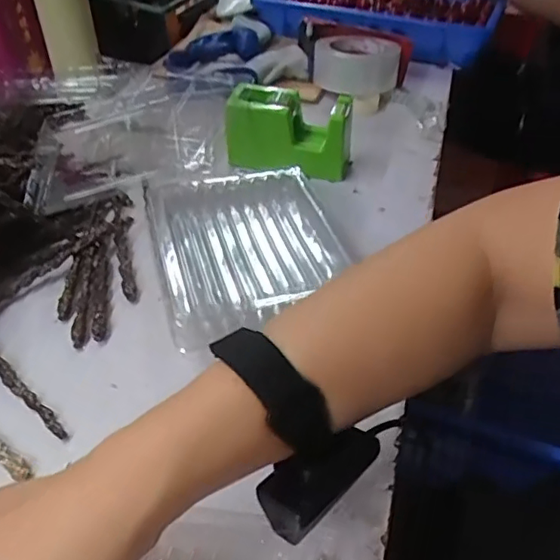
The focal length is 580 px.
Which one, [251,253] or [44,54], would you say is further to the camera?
[44,54]

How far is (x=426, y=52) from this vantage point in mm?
850

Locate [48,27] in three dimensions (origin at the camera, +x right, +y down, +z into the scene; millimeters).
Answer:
(-286, -312, 714)

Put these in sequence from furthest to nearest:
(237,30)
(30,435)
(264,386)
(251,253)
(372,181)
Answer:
(237,30), (372,181), (251,253), (30,435), (264,386)

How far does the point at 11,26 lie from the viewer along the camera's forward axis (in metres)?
0.703

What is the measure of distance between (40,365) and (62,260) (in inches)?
4.09

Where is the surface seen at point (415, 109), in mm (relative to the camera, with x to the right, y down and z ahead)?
(168, -211, 718)

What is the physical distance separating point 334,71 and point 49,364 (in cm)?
52.2

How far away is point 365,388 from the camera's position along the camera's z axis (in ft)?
0.932

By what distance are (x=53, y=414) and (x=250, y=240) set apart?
0.207m

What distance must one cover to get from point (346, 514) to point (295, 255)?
210 millimetres

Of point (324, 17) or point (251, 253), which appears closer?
point (251, 253)

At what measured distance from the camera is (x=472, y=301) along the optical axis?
0.946ft

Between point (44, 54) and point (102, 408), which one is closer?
point (102, 408)

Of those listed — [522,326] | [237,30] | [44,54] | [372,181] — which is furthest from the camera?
[237,30]

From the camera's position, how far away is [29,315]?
478 millimetres

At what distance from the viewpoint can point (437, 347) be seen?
11.60 inches

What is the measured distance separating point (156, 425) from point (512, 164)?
1.214 metres

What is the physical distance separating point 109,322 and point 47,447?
11.5cm

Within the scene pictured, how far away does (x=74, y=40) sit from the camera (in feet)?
2.376

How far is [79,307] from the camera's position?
0.470 meters

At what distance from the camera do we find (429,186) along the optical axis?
61.5cm

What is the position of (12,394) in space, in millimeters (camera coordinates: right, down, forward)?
(-192, 82, 416)
